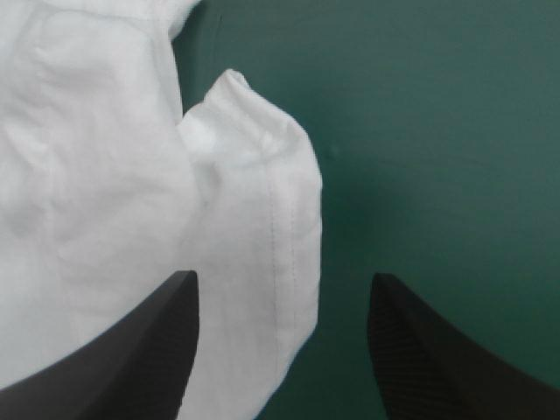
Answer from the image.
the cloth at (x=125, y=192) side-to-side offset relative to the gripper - left 5.8 centimetres
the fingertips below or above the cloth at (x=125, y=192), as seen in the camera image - below
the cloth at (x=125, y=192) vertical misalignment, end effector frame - up 1.6 centimetres
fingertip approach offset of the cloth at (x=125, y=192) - 4.6 centimetres
